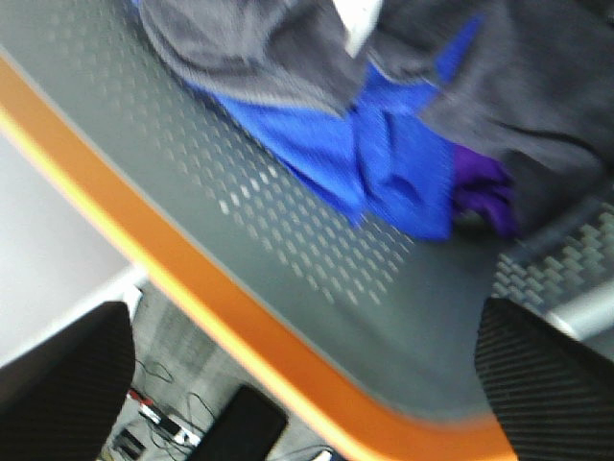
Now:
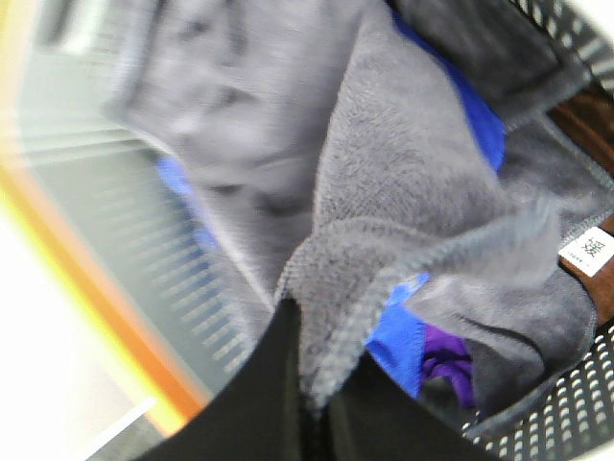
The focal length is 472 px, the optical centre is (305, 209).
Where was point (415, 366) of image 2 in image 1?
[446, 200]
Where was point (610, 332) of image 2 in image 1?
out of view
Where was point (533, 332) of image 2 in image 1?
[588, 130]
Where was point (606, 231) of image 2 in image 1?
out of view
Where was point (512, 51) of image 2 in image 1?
out of view
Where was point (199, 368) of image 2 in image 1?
[184, 210]
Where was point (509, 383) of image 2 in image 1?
[559, 197]
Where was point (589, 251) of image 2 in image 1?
out of view
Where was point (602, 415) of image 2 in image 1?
out of view
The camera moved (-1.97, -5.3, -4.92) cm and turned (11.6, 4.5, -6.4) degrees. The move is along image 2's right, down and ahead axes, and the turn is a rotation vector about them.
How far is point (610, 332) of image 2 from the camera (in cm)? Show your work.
Match in image 1: out of view, so can't triangulate
Depth ≈ 29.7 cm
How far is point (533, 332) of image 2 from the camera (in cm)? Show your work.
Match in image 1: (588, 130)
Lens distortion: small
Without the rotation = (588, 130) rotated by (-11.6, -4.5, 6.4) degrees = (540, 256)
Parallax in y = 256 - 332 = -76 px
Pixels from centre = 256 - 209 = 47 px
Depth = (focal length × move down - pixels from centre × move ahead) / parallax = (472 × (-5.3) - 47 × (-4.92)) / (-76) = (-2501.6 - (-231.24)) / (-76) = -2270.36 / (-76) = 29.9 cm
